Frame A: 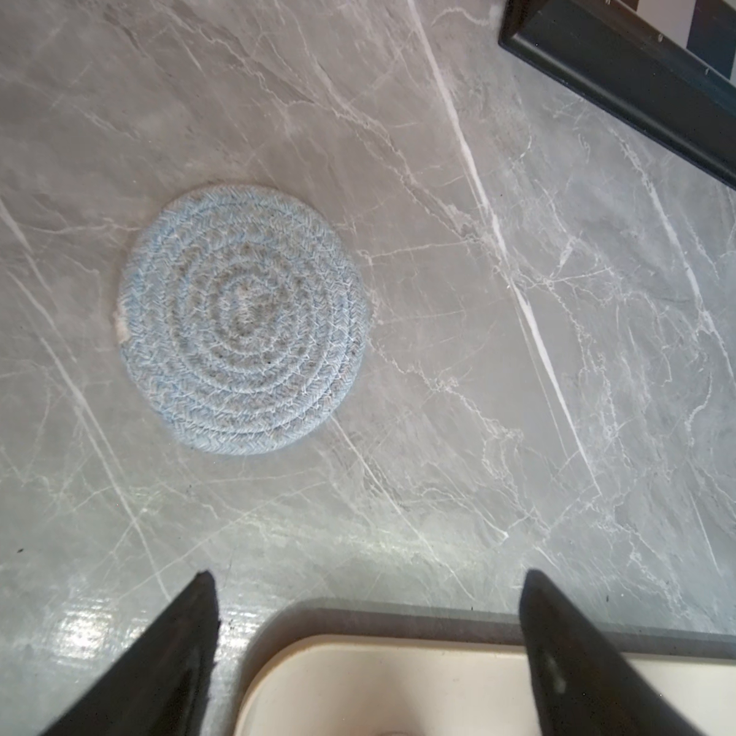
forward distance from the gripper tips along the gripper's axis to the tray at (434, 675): 62 mm
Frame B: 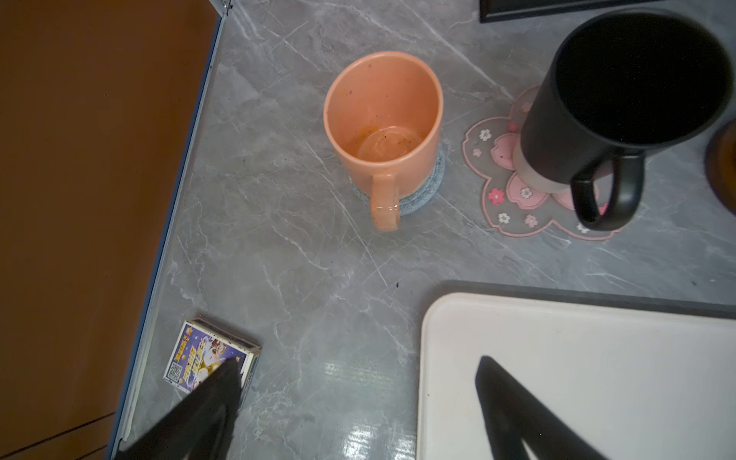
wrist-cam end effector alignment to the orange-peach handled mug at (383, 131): 30 mm right, 48 mm up
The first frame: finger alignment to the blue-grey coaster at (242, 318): 53 mm left, 23 mm up
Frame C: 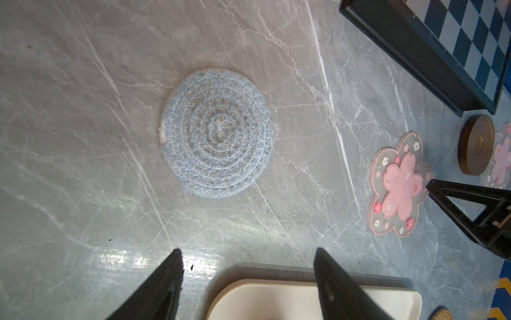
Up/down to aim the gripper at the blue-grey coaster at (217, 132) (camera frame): up
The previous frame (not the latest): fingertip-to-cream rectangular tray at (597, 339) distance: 231 mm
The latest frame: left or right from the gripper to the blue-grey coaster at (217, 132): left
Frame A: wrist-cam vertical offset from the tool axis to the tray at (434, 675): 146 mm down
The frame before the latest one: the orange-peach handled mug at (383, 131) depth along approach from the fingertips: 230 mm
